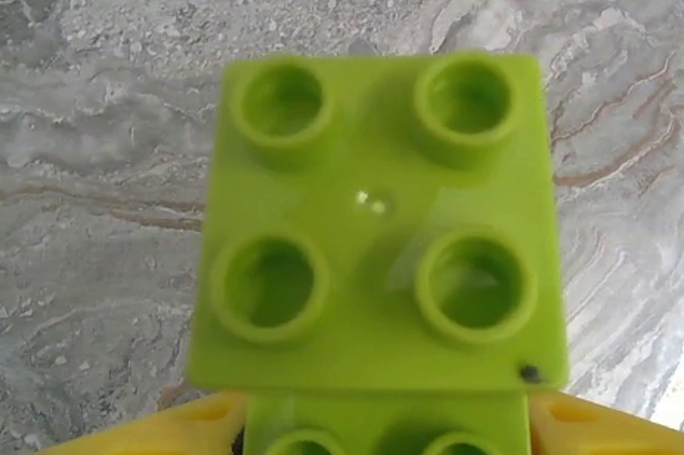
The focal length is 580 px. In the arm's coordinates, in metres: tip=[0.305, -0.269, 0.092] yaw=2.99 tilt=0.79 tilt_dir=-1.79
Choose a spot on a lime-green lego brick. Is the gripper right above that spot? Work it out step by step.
Lime-green lego brick: pixel (381, 256)
Going straight down, the gripper lands at: (389, 416)
Error right in the picture ≈ -0.004 m
Error up in the picture ≈ 0.017 m
Picture right, in the arm's axes = (cos(yaw), sin(yaw)) = (cos(2.99), sin(2.99)) = (-0.989, 0.151)
Picture up, in the arm's axes = (-sin(yaw), cos(yaw)) = (-0.151, -0.989)
Move = error right × picture right + error up × picture up = -0.004 × (-0.989, 0.151) + 0.017 × (-0.151, -0.989) = (0.001, -0.017) m
Goal = tip + move = (0.305, -0.269) + (0.001, -0.017) = (0.306, -0.286) m
Length of the move = √(0.001² + (-0.017)²) = 0.017 m
Lined up (within 0.02 m)? 0.017 < 0.02, so yes
